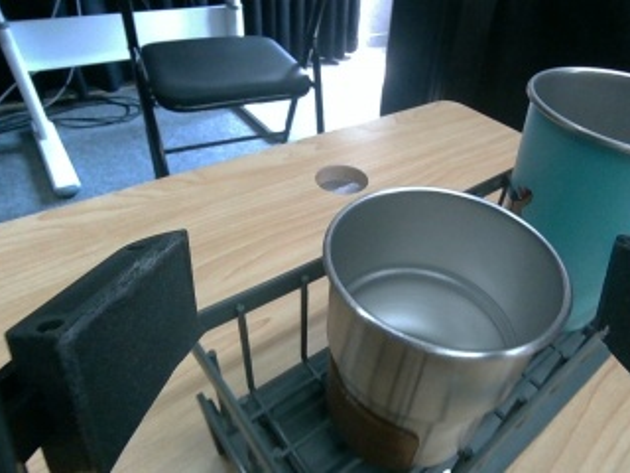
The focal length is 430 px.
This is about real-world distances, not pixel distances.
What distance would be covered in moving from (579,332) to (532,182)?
12.3 centimetres

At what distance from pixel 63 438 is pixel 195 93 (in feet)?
3.267

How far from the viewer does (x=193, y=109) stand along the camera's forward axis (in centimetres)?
98.7

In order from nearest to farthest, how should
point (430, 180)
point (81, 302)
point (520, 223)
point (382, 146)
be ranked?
point (81, 302) → point (520, 223) → point (430, 180) → point (382, 146)

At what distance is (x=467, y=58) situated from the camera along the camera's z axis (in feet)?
4.508

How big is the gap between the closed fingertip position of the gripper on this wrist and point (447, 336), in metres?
0.073

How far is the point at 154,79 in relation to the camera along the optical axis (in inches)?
38.92

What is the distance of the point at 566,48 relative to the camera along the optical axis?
3.789 ft

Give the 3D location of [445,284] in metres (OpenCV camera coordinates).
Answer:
(0.056, 0.021, 0.179)

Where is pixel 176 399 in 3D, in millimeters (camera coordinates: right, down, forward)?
(-73, 87, 235)

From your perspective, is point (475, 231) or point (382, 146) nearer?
point (475, 231)

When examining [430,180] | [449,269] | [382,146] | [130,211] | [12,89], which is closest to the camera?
[449,269]

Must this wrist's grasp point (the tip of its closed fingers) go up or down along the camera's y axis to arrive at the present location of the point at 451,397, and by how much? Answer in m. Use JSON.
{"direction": "down", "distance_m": 0.038}

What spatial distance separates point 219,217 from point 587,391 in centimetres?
28.5

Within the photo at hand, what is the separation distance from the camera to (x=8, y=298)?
11.29 inches

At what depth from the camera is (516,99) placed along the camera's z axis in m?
1.350

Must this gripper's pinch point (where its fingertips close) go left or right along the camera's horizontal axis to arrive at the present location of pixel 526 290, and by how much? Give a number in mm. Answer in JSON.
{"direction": "right", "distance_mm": 57}

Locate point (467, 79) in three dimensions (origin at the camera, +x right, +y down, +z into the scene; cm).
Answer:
(52.8, -54.2, 143.1)

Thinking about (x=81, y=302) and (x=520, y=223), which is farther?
(x=520, y=223)

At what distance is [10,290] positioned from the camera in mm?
292

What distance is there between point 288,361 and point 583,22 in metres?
1.298

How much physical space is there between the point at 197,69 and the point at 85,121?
0.933 metres

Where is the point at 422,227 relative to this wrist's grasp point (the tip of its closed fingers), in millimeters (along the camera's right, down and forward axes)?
(23, -11, 60)

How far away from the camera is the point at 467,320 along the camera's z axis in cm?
17.1

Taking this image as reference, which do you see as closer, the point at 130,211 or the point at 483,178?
the point at 130,211

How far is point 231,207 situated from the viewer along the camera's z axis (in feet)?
1.198

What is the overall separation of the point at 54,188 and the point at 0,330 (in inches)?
50.11
